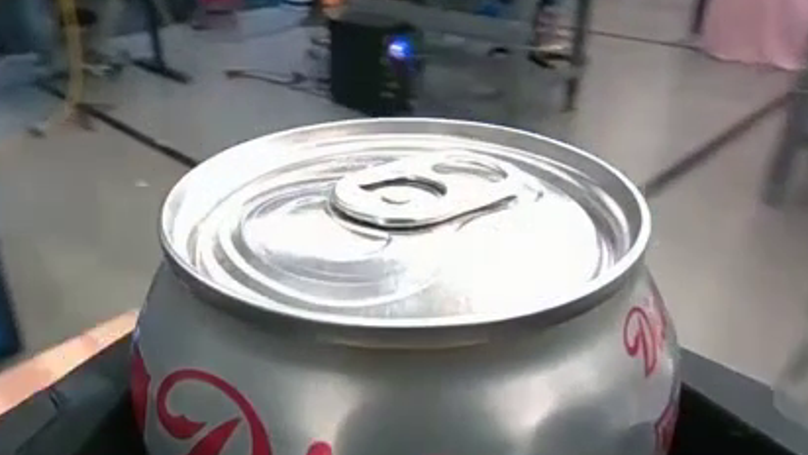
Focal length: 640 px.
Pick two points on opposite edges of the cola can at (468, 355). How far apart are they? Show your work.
True span ≈ 6.3 cm
Opposite edges: (134, 355), (675, 355)
Apparent span = 675 − 134 = 541 px
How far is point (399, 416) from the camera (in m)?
0.06
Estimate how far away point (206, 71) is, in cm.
409.5
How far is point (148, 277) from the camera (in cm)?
212.7
